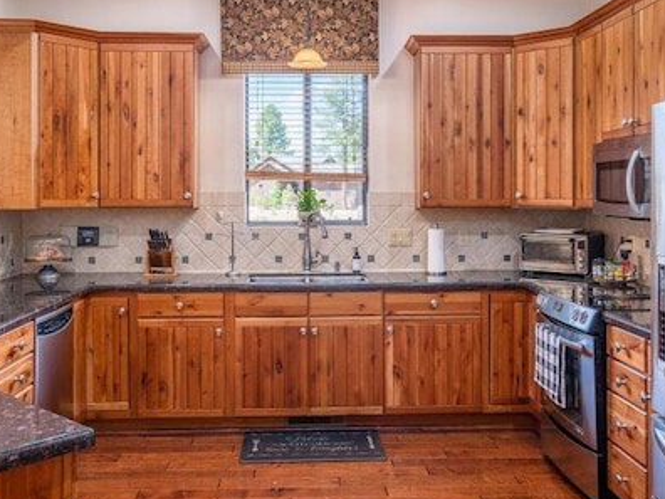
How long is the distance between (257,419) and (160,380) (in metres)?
0.64

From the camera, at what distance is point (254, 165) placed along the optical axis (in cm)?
445

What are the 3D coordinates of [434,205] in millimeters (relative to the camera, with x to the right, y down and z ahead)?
(660, -287, 4208)

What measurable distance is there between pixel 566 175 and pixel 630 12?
40.0 inches

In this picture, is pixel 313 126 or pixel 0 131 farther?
pixel 313 126

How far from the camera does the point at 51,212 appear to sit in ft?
14.3

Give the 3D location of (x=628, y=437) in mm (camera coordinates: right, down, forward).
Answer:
(1248, 788, 2795)

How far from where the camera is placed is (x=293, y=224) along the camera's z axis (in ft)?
14.7

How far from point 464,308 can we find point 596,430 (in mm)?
1122

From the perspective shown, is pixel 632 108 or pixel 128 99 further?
pixel 128 99

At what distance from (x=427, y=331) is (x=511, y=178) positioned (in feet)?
3.76

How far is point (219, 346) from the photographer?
3893 millimetres

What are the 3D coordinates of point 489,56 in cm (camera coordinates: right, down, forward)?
(101, -125, 412)

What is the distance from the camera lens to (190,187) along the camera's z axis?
4.08 metres

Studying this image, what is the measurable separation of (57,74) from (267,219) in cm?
162

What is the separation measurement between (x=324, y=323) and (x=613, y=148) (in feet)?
6.16

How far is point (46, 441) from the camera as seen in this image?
52.0 inches

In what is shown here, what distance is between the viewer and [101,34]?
3.96 metres

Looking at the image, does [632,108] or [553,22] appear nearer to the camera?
[632,108]

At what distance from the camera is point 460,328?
3.96 m

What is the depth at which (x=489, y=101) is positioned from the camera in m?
4.15
